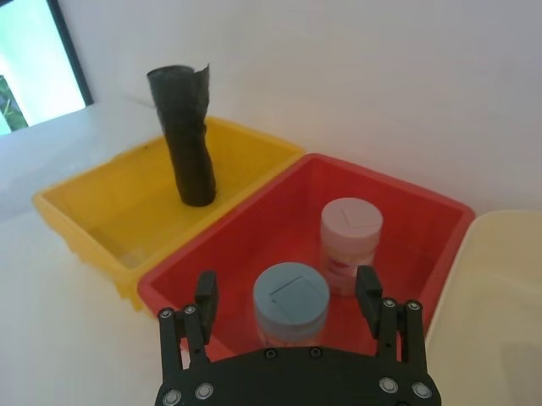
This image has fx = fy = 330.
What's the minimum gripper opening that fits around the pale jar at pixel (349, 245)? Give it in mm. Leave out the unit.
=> 46
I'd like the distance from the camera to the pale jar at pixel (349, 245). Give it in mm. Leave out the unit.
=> 269
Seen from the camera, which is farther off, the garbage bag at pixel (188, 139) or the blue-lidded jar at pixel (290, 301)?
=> garbage bag
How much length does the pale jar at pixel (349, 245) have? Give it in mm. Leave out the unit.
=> 91
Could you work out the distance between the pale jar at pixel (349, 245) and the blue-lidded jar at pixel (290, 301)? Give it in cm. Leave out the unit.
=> 7.8
